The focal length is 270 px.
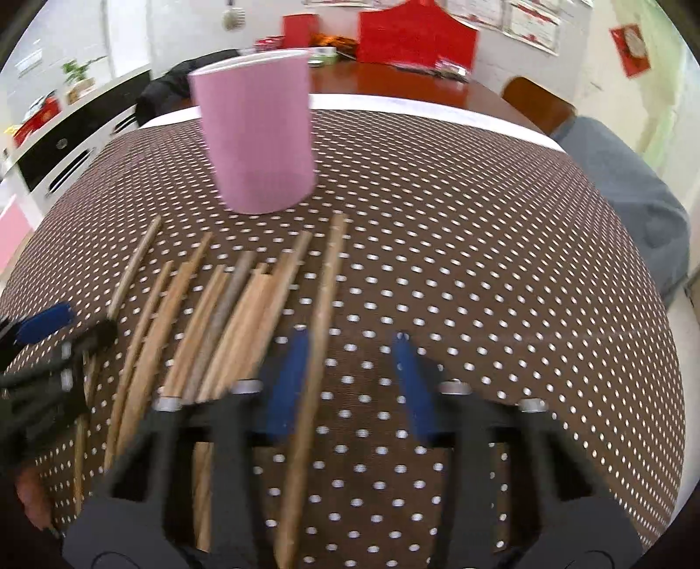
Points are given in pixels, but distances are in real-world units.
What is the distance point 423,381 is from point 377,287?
2.87 inches

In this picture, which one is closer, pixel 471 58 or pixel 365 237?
pixel 365 237

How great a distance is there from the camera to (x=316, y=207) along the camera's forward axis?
7.40 inches

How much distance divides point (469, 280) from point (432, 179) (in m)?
0.105

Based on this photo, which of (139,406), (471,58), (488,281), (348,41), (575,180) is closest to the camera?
(139,406)

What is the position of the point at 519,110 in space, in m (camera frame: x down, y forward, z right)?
(-0.535, 0.659, 0.564)

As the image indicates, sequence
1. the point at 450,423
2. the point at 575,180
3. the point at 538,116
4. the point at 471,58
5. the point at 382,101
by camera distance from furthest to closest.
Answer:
the point at 471,58 → the point at 538,116 → the point at 382,101 → the point at 575,180 → the point at 450,423

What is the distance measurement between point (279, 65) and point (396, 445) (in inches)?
7.69

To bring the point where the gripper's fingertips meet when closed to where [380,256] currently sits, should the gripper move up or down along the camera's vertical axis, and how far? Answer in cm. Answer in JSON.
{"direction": "up", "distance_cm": 4.4}

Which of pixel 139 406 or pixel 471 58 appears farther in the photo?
pixel 471 58

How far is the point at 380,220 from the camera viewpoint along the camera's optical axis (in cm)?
18.1

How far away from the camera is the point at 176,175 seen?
8.80 inches

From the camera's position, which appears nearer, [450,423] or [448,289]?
[450,423]

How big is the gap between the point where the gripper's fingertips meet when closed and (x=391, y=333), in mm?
19

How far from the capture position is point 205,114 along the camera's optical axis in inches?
4.98

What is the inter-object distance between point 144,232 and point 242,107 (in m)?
0.133

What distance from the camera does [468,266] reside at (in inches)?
6.19

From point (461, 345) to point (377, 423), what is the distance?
58 mm

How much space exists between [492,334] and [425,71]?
85.4cm

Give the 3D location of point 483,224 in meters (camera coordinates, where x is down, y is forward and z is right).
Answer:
(-0.034, 0.183, 0.098)

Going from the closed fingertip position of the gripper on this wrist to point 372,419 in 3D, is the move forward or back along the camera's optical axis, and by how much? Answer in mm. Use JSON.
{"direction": "back", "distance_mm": 26}

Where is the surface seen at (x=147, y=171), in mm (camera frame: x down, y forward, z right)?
(-116, 236, -240)

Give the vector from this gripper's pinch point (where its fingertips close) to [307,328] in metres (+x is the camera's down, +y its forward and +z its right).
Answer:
(-0.008, 0.001, -0.023)

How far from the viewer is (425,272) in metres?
0.153

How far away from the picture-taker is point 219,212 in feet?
0.607

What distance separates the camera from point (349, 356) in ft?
0.401

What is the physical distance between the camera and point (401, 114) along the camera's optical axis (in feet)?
1.067
